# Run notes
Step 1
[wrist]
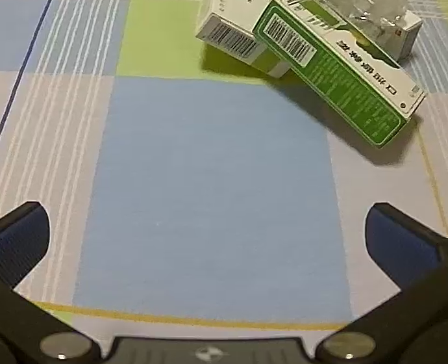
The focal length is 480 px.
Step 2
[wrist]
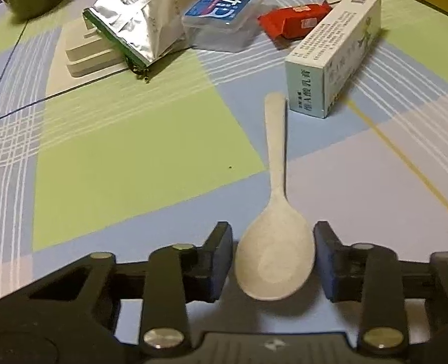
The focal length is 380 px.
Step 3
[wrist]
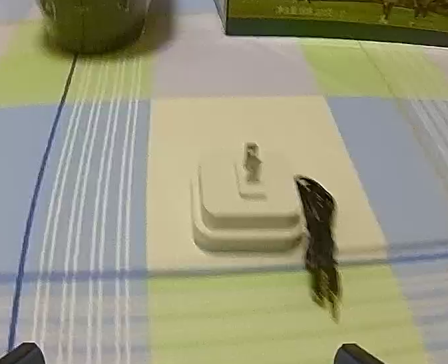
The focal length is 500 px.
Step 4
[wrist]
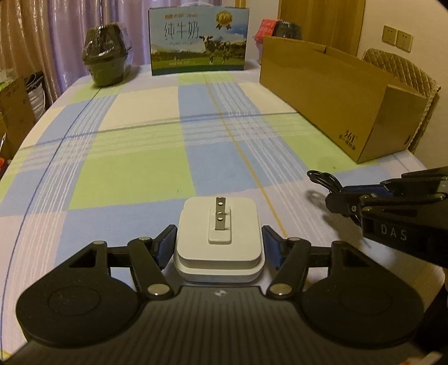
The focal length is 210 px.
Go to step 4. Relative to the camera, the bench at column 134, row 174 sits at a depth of 9.2 inches.
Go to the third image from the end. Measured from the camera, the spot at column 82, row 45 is 12.1 inches away.
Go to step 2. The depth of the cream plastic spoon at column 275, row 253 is 5.8 inches.
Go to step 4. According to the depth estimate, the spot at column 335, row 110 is 11.1 inches from the camera.
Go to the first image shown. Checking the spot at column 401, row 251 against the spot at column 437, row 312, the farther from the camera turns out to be the spot at column 401, row 251.
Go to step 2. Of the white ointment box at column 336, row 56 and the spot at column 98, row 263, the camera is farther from the white ointment box at column 336, row 56.
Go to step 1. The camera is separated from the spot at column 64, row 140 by 11.9 inches.
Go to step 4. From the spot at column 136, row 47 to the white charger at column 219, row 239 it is 60.8 inches.
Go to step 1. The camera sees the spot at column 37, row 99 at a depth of 12.6 inches.
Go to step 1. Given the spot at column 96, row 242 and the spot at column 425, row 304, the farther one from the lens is the spot at column 96, row 242.
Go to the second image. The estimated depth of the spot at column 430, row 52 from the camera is 9.9 inches.
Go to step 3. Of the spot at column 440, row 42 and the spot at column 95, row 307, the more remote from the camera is the spot at column 440, row 42.
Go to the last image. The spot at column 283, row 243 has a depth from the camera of 4.2 inches.
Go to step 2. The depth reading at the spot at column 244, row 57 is 11.6 inches.
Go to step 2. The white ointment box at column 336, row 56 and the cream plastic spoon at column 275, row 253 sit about 5.1 inches from each other.
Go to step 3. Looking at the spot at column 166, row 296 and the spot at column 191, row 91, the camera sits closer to the spot at column 166, row 296.
